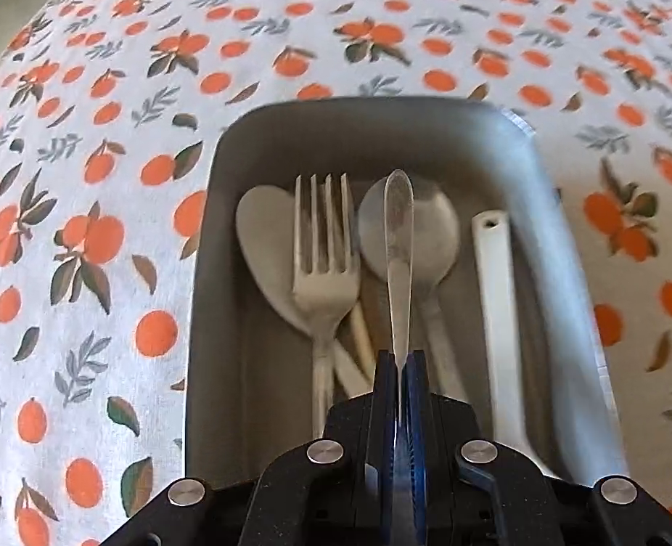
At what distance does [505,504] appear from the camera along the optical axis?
0.203 feet

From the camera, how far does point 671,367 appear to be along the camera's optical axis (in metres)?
0.161

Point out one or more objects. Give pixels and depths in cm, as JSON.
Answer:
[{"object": "fork", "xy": [324, 261], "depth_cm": 18.1}, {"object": "white utensil", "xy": [500, 311], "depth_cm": 15.5}, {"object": "steel spoon", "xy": [398, 253], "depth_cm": 15.4}, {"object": "grey bin", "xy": [554, 224], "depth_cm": 14.3}]

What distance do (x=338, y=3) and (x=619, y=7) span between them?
0.908 feet

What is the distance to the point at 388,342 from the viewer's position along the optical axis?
0.175 metres

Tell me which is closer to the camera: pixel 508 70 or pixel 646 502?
pixel 646 502

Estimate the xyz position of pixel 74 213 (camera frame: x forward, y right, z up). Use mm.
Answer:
(219, -149, 31)

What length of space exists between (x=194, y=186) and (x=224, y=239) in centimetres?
7.4

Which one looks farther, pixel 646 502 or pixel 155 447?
pixel 155 447

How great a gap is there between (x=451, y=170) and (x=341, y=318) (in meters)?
0.086

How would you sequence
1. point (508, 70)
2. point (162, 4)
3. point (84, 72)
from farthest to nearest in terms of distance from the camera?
1. point (162, 4)
2. point (84, 72)
3. point (508, 70)

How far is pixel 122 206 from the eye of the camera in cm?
21.9

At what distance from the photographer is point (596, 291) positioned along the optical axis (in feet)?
0.599

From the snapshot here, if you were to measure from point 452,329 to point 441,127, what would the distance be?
8.5 cm

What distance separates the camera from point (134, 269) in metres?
0.201

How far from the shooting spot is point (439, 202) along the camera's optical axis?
7.47 inches

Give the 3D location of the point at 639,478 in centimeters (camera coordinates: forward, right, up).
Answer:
(14.1, 12.3, -9.0)

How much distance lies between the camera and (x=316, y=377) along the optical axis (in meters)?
0.163
